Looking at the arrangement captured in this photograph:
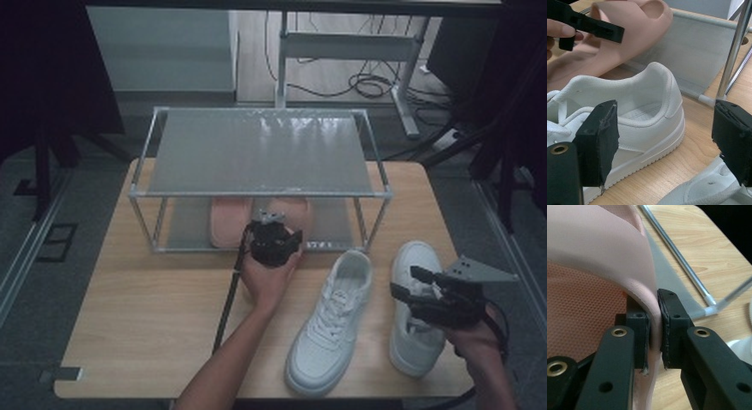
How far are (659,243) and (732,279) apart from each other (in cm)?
15.0

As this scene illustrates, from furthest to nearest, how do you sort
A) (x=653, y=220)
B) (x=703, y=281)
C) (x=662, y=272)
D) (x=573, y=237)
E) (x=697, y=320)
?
(x=653, y=220) > (x=703, y=281) > (x=662, y=272) > (x=697, y=320) > (x=573, y=237)

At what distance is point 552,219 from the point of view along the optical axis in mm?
80

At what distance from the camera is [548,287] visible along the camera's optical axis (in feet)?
0.449

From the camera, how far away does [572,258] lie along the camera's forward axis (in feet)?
0.239

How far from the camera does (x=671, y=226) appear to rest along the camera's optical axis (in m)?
0.362

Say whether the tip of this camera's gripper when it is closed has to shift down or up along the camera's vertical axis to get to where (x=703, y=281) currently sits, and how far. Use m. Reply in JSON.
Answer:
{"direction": "up", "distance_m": 0.037}

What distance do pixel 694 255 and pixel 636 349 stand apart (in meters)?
0.289

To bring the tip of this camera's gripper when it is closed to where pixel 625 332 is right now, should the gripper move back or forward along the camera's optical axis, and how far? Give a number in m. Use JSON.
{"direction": "back", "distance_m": 0.032}

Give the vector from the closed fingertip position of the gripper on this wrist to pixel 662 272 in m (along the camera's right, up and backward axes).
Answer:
(0.020, 0.044, -0.156)

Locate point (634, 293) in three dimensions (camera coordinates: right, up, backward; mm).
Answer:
(-7, 6, -85)

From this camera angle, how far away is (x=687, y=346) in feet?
0.249

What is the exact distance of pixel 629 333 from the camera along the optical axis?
7.5 centimetres

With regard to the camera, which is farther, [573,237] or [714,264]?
[714,264]

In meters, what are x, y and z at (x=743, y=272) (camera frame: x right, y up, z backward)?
(0.187, 0.069, -0.380)

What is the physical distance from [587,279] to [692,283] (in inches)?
6.94

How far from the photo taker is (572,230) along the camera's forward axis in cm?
8.0

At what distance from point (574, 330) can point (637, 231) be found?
0.083 m

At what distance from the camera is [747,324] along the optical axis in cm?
28.4

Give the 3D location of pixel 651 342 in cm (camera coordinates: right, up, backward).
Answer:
(0.1, -1.8, -9.4)

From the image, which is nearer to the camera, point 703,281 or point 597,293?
point 597,293

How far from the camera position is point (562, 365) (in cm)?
6.0

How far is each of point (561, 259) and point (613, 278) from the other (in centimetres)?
2.2

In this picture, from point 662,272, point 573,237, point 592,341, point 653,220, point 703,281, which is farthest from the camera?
point 653,220

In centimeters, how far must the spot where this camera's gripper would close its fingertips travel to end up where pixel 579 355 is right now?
6.1

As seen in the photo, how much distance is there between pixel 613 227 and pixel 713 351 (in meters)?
0.079
